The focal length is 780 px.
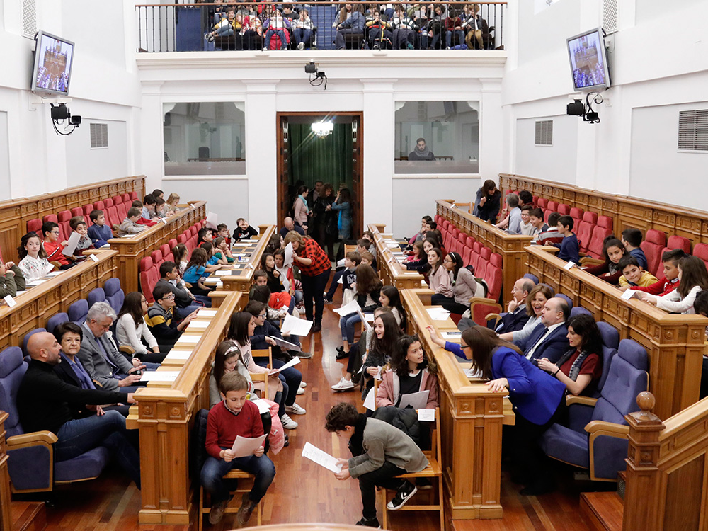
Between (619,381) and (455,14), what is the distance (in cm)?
1202

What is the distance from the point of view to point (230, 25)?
14.5 metres

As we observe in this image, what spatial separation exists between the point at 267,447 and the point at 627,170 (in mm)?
6427

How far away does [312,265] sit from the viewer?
9300 millimetres

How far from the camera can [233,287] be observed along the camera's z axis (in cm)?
747

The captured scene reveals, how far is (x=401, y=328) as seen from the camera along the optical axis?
715cm

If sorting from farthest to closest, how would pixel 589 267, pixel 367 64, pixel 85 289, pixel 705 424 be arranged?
pixel 367 64, pixel 589 267, pixel 85 289, pixel 705 424

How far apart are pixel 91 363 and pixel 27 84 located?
560 cm

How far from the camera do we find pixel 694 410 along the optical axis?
3946 millimetres

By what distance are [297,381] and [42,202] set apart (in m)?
5.13

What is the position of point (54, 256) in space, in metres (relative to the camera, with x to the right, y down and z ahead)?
(-3.30, -0.10, 8.47)

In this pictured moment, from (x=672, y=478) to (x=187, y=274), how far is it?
239 inches

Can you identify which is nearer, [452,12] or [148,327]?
[148,327]

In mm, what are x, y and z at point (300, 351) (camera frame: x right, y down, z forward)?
(-561, 899, 8184)

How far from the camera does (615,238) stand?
7.60 metres

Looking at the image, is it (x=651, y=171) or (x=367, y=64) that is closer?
(x=651, y=171)

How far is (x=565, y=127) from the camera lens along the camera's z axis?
1171 cm

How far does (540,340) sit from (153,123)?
11070 mm

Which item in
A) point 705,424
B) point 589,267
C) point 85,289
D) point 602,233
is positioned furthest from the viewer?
point 602,233

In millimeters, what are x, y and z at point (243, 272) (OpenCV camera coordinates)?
(-1099, 74, 7721)

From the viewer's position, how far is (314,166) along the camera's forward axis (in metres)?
17.9

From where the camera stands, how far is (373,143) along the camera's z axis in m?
15.1

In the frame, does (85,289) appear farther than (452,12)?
No
